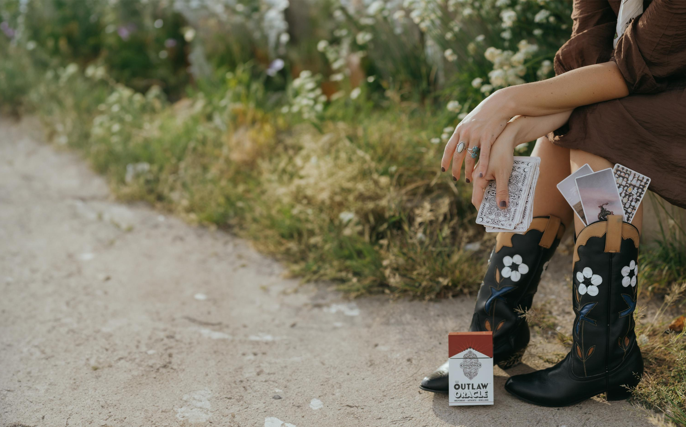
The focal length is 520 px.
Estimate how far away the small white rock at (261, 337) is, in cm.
201.2
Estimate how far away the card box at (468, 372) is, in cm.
150.5
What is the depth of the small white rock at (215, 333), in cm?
202.3
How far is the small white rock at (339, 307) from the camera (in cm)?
221.5
